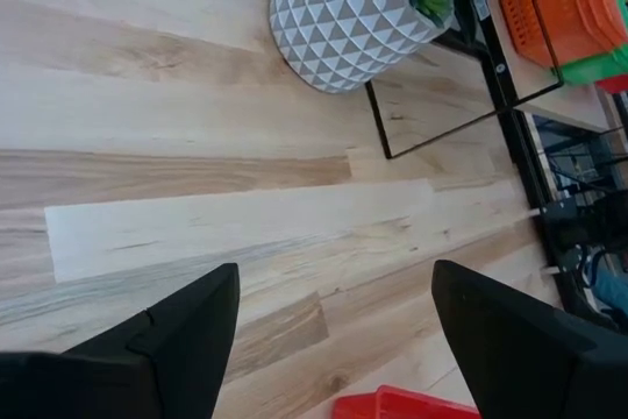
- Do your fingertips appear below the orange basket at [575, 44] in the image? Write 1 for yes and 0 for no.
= 1
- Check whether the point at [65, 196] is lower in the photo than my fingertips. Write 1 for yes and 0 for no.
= 0
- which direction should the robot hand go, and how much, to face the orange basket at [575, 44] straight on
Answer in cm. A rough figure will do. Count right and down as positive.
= [25, -9]
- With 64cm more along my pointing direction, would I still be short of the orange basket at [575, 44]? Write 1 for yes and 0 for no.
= 0
